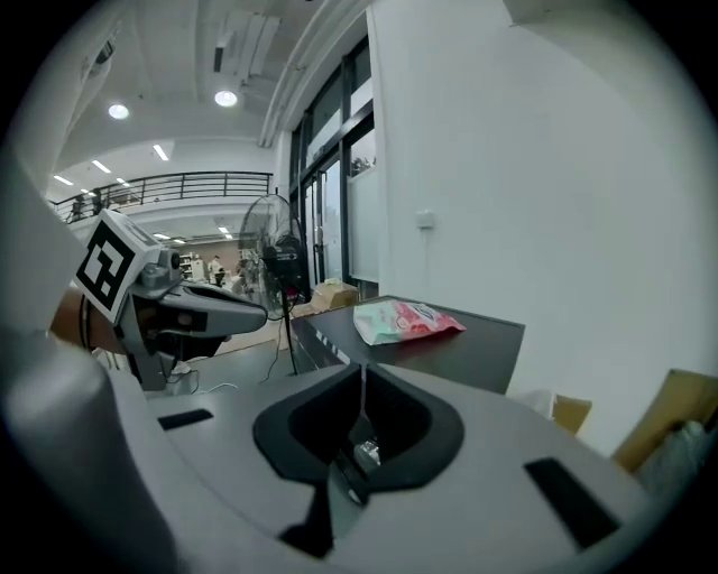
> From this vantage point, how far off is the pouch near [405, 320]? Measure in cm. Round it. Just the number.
40
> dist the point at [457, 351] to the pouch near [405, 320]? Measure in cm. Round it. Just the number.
14
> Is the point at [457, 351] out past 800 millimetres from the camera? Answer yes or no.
No.
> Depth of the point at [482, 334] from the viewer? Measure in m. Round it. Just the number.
0.39
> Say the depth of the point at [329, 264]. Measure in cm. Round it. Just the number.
264
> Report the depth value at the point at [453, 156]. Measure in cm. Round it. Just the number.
69
